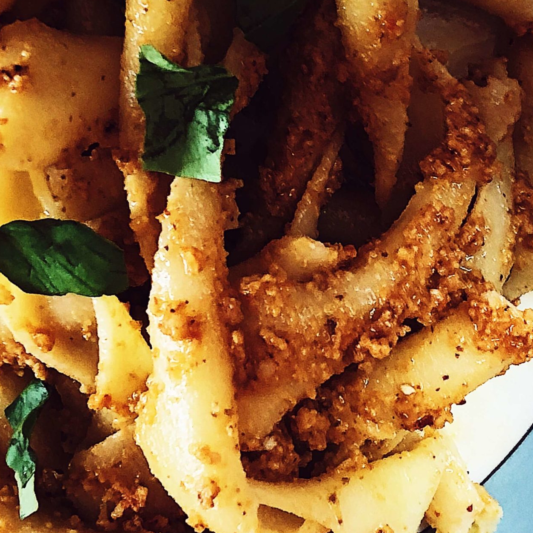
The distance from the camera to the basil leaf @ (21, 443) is 21.6 cm.
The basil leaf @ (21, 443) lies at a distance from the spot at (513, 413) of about 10.0 cm.
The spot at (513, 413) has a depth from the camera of 25.7 cm.
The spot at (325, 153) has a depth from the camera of 21.7 cm.
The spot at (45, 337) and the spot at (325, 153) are 5.7 cm apart.
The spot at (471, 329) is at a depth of 21.1 cm.
